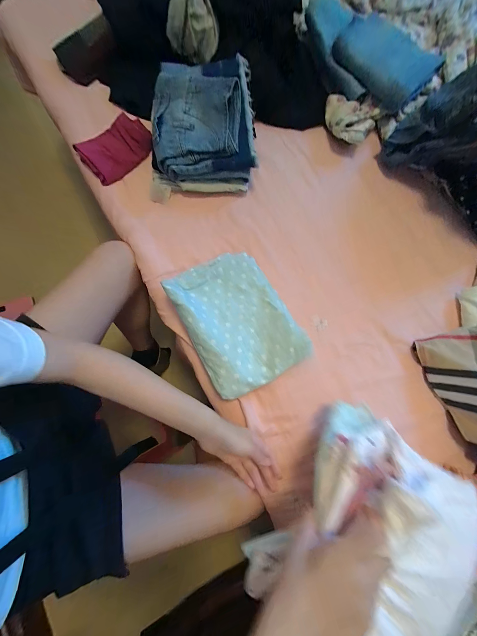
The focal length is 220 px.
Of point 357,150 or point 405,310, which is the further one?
point 357,150

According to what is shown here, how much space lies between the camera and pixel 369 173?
56.1cm

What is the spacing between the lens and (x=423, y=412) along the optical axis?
424 mm

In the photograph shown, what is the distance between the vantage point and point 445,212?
0.540 metres

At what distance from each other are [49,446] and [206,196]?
0.580 m

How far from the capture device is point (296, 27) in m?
0.587

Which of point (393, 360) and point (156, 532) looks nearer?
point (156, 532)

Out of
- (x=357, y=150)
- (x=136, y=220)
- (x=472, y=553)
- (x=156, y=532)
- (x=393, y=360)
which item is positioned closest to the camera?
(x=472, y=553)

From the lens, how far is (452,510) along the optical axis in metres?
0.272

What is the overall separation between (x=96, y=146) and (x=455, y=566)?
3.054 feet

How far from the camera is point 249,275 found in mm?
446

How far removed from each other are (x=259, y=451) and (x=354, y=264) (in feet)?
1.435

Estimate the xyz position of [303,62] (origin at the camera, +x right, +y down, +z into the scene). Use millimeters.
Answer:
(171, -670, 578)

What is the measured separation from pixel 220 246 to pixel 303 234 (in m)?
0.197

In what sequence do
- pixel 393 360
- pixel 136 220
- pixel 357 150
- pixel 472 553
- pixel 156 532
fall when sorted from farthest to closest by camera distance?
pixel 357 150 > pixel 136 220 > pixel 393 360 > pixel 156 532 > pixel 472 553

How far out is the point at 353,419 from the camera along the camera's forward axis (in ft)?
1.146

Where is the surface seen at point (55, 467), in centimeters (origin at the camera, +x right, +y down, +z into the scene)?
(-30.6, 25.1, 38.3)

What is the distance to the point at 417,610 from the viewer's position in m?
0.237

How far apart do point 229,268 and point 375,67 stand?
0.618m

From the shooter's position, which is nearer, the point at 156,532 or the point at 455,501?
the point at 455,501

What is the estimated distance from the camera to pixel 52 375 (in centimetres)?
29.5

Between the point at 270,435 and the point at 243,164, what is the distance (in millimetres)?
559

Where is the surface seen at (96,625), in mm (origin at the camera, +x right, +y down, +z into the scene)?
(-456, 991, 733)
